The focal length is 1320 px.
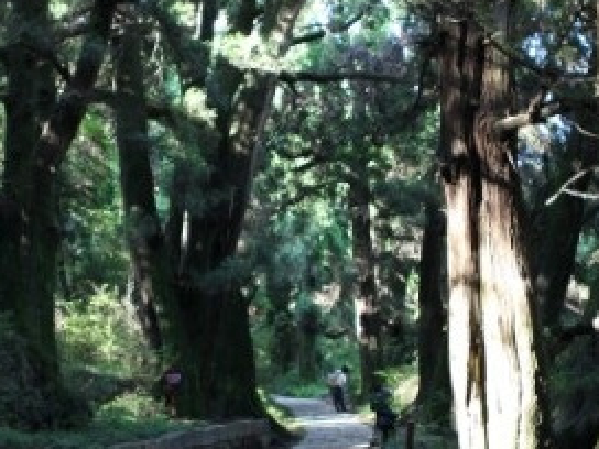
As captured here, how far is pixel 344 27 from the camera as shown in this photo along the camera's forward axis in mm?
21863

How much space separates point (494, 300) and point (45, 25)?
373 inches

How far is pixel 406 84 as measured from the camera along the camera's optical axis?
19.9 metres

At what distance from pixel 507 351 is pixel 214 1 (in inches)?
617

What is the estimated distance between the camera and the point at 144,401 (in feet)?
68.2

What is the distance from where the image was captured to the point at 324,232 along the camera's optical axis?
162ft

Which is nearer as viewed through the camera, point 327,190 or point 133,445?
point 133,445

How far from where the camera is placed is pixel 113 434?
1669 centimetres

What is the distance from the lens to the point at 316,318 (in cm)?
5543

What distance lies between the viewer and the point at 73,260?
34581 millimetres

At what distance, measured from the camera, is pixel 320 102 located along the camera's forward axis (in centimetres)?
2641

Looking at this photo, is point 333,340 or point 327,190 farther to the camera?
point 333,340

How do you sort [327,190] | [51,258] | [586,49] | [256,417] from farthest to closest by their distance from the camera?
[327,190] → [256,417] → [51,258] → [586,49]

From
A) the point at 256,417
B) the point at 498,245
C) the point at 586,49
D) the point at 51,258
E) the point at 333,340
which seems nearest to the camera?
the point at 498,245

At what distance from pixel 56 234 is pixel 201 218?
5.60 m

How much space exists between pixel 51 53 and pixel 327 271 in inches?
1394

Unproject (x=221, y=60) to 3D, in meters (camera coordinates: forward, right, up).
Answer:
(19.84, -1.18, 2.48)

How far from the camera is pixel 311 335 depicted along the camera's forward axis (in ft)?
187

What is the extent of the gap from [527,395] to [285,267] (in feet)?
122

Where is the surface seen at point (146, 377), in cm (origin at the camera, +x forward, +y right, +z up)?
(2238, -261, -261)

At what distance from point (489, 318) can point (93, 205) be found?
2057 centimetres

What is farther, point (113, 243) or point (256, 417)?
point (113, 243)

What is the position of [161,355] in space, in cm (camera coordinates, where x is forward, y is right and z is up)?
(2270, -238, -227)
